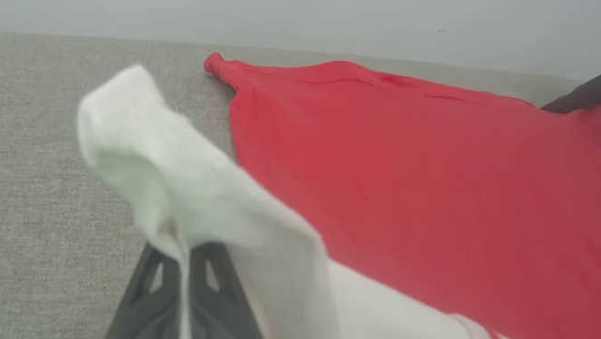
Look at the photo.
Nearer to camera: the spot at pixel x=510, y=328, or the spot at pixel x=178, y=58?
the spot at pixel x=510, y=328
How far back from the lens is the spot at pixel x=567, y=103? No need to be exact.
384 millimeters
Please compare the spot at pixel x=382, y=167 and the spot at pixel x=9, y=209 and say which is nearer to the camera.
the spot at pixel x=9, y=209
So how far away from us is the spot at pixel x=451, y=163 in this picture? No need to be exact.
275 millimeters
depth from camera for the spot at pixel x=499, y=203
No need to be exact.
256 millimeters
